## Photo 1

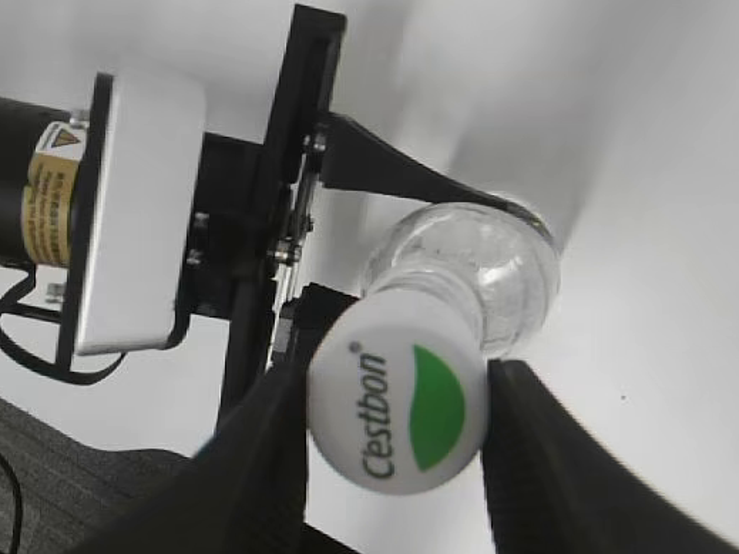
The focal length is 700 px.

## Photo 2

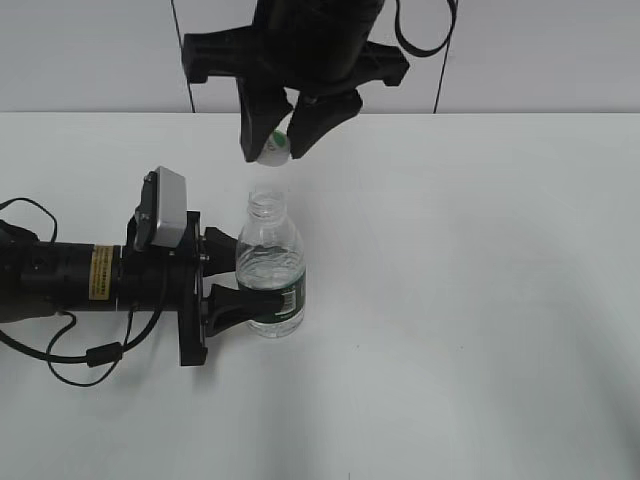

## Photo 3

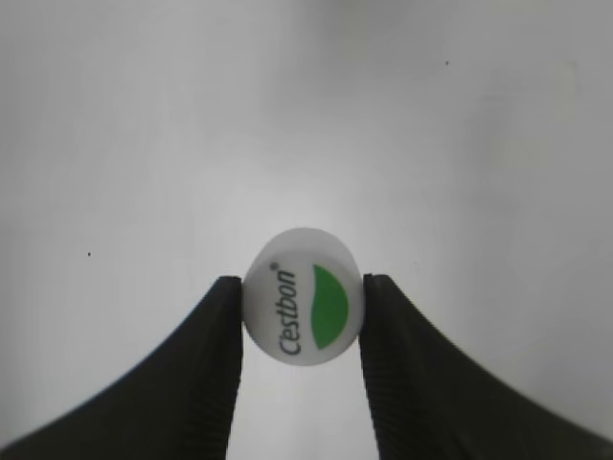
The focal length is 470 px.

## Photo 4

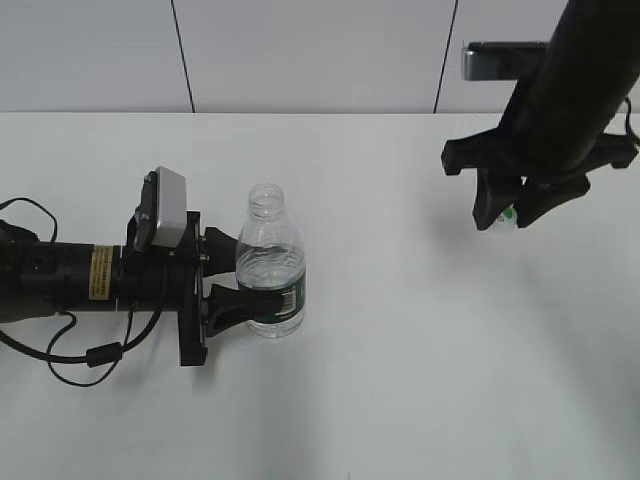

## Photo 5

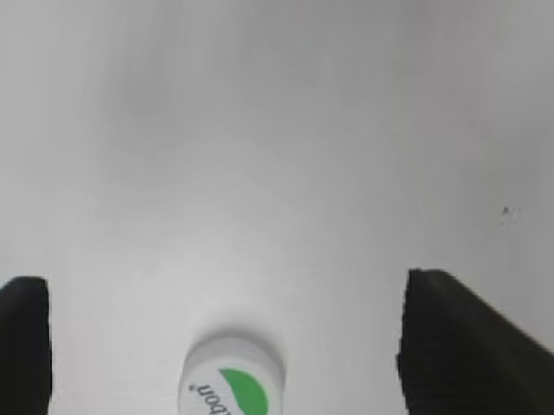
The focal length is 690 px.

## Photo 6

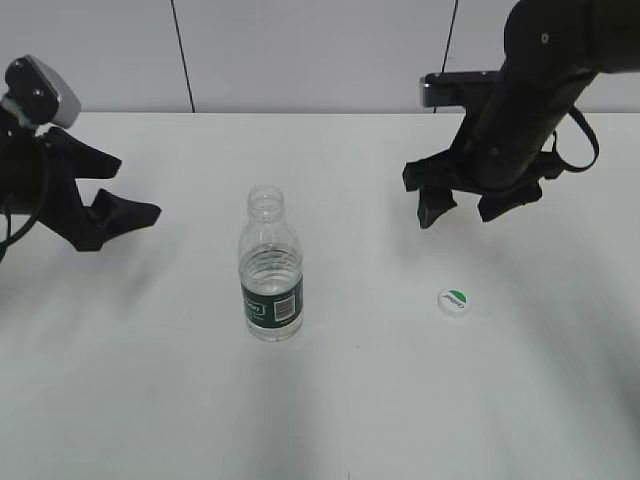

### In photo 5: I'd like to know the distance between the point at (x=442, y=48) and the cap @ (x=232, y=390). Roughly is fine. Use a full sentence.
The vector from the point at (x=442, y=48) to the cap @ (x=232, y=390) has a length of 11 cm.

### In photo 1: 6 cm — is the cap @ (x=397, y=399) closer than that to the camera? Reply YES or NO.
NO

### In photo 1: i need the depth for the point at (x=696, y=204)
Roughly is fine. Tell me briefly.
The point at (x=696, y=204) is at a depth of 30 cm.

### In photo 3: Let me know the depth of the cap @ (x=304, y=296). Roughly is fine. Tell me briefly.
The scene depth at the cap @ (x=304, y=296) is 12 cm.

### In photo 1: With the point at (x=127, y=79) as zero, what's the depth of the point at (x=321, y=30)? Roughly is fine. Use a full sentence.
How much farther the point at (x=321, y=30) is than the point at (x=127, y=79) from the camera: 7 cm.

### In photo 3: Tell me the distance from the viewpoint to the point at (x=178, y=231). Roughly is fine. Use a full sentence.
The point at (x=178, y=231) has a depth from the camera of 24 cm.

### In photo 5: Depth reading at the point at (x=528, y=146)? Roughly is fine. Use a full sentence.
Judging by eye, the point at (x=528, y=146) is 19 cm from the camera.

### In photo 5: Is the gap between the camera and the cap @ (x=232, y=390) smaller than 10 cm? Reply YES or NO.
NO

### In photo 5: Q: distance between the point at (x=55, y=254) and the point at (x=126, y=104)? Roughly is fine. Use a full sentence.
The segment joining the point at (x=55, y=254) and the point at (x=126, y=104) has a length of 5 cm.

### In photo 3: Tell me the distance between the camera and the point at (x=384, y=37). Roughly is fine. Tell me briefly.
The scene depth at the point at (x=384, y=37) is 21 cm.

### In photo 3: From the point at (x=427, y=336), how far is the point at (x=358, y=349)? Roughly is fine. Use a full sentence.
The distance separating the point at (x=427, y=336) and the point at (x=358, y=349) is roughly 18 cm.

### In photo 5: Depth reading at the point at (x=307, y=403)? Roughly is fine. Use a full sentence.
Measured from the camera, the point at (x=307, y=403) is 21 cm away.

